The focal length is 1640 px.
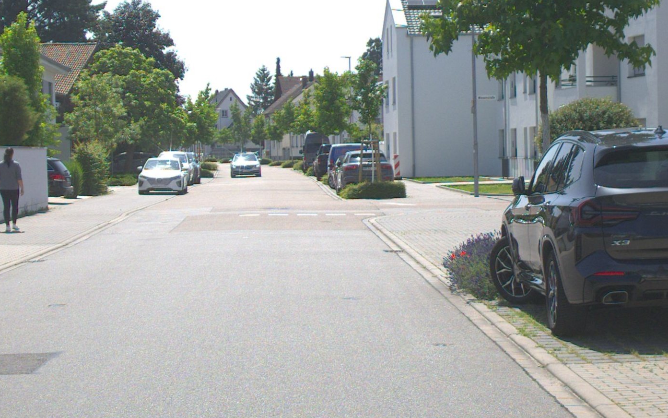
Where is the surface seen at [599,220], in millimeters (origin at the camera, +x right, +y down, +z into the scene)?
(2057, 91, 12826)

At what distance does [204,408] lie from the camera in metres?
10.1

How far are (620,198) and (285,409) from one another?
401 centimetres

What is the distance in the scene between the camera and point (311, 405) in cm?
1028

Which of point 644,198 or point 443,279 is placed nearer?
point 644,198

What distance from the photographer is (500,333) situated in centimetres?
1464

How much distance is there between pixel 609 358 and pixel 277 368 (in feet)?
8.31

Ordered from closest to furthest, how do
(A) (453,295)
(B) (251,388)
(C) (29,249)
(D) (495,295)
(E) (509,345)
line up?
1. (B) (251,388)
2. (E) (509,345)
3. (D) (495,295)
4. (A) (453,295)
5. (C) (29,249)

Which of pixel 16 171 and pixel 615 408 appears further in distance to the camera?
pixel 16 171

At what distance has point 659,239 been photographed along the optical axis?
41.7 feet

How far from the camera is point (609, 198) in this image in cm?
1284

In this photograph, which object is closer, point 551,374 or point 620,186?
point 551,374

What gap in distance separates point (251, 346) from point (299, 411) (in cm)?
356

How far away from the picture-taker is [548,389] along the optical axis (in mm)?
11115

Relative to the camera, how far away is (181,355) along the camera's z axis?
1276 centimetres

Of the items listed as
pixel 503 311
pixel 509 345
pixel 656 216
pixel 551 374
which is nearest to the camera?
pixel 551 374

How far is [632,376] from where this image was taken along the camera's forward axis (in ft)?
37.7

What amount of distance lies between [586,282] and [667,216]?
0.80 m

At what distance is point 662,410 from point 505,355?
2958mm

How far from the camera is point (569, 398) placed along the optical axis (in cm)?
1073

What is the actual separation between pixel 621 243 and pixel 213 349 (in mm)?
3333

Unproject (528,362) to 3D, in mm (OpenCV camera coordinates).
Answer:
(1479, 1157, 12572)

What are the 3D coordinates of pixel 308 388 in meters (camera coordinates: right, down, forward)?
(-0.17, 1.20, 11.10)
